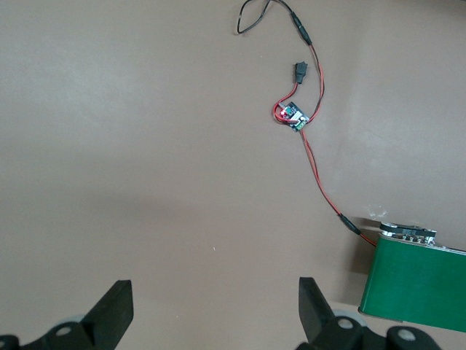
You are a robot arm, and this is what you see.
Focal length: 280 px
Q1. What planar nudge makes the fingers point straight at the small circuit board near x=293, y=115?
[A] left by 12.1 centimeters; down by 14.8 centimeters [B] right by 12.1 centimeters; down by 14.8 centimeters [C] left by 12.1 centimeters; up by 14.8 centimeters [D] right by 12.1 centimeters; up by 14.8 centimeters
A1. D

